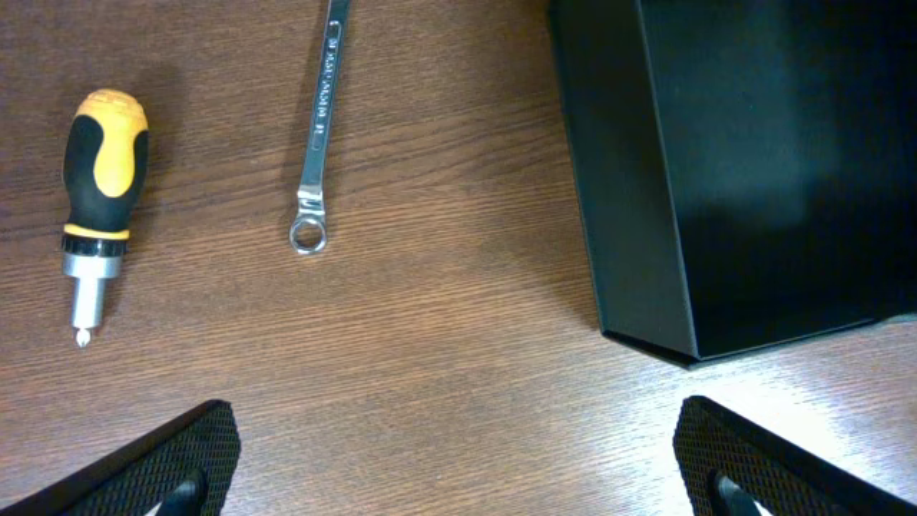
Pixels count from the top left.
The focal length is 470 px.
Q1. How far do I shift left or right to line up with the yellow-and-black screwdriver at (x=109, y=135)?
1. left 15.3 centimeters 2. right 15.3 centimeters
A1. 1

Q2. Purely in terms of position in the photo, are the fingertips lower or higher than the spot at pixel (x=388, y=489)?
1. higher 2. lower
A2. 1

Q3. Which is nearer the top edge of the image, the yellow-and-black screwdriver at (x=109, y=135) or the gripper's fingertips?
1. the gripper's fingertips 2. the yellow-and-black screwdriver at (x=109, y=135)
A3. 2

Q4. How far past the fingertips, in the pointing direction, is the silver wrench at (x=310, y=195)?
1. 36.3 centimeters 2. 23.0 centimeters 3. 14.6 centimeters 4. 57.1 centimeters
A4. 3

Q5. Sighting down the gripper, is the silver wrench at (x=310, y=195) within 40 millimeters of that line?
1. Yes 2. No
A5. 2

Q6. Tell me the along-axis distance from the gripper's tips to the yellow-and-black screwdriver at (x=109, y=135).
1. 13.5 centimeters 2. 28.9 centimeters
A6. 1

